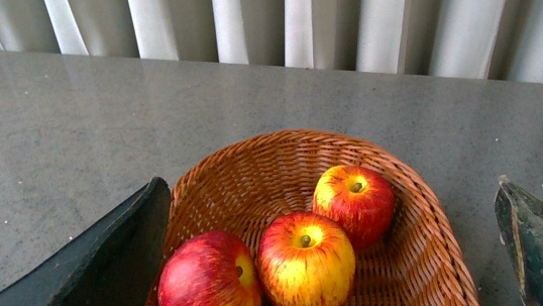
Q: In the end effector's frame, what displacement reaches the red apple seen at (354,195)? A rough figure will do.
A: 2 in to the right, then 6 in down, then 7 in forward
